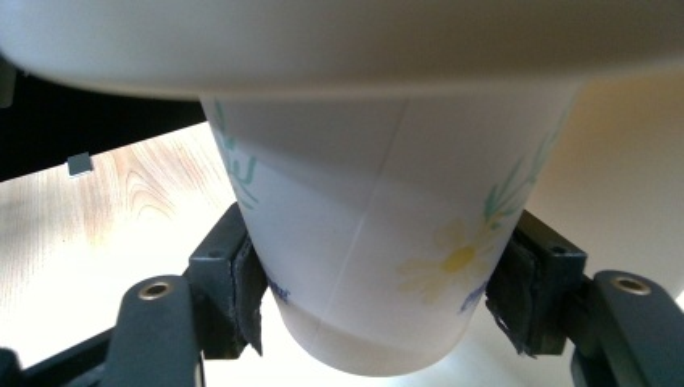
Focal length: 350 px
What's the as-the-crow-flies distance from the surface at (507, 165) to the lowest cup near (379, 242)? 0.023 metres
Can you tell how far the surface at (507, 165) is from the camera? 0.052 metres
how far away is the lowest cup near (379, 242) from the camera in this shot 0.058 metres
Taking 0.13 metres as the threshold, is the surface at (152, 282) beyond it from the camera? no
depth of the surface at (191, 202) 0.303 metres
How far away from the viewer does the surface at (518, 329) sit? 0.076 metres
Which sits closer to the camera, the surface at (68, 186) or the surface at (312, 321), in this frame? the surface at (312, 321)
